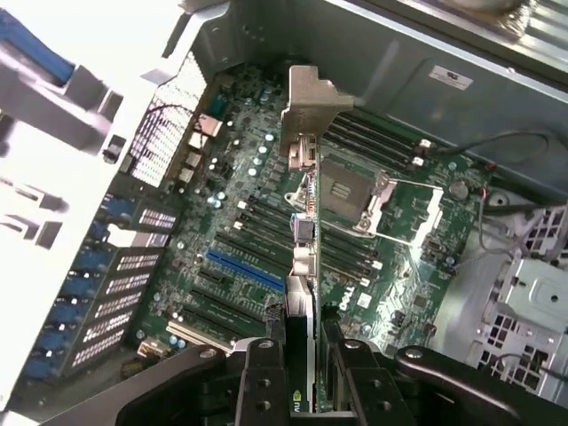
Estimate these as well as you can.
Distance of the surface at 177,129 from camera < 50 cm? yes
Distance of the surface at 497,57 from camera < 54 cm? yes
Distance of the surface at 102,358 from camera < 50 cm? yes
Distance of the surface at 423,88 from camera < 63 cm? yes
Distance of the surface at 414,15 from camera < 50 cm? yes
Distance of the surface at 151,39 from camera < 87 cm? yes
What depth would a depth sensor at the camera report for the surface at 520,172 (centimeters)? 36.0 cm
